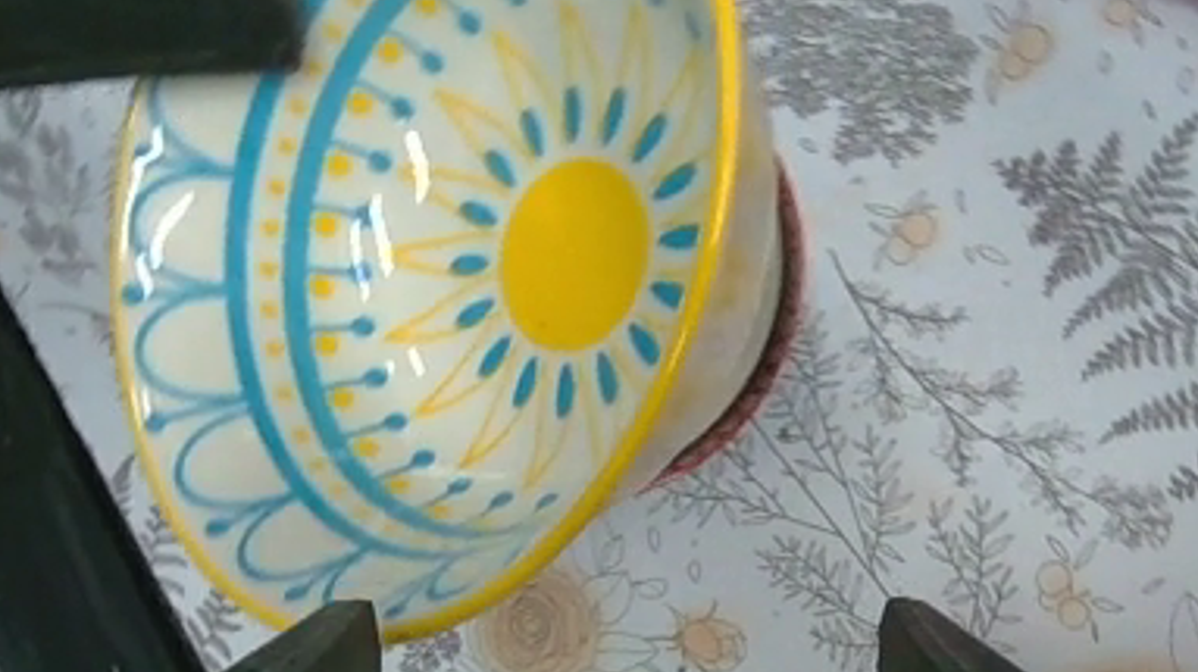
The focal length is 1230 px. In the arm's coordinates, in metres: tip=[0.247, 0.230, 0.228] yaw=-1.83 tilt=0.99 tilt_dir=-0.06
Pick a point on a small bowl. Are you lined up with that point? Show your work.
Small bowl: at (451, 270)
Where the gripper would land if it went straight down: (841, 598)
Gap right in the image ≈ -0.043 m
Gap up in the image ≈ 0.057 m
Image right, in the arm's axes = (cos(yaw), sin(yaw)) = (cos(-1.83), sin(-1.83)) = (-0.256, -0.967)
Image up, in the arm's axes = (-sin(yaw), cos(yaw)) = (0.967, -0.256)
Move = gap right * image right + gap up * image up = -0.043 * (-0.256, -0.967) + 0.057 * (0.967, -0.256) = (0.066, 0.027) m
Goal = tip + move = (0.247, 0.230) + (0.066, 0.027) = (0.313, 0.257) m
Length of the move = sqrt(0.066^2 + 0.027^2) = 0.071 m
Lined up (within 0.02 m)? 0.071 >= 0.02, so no
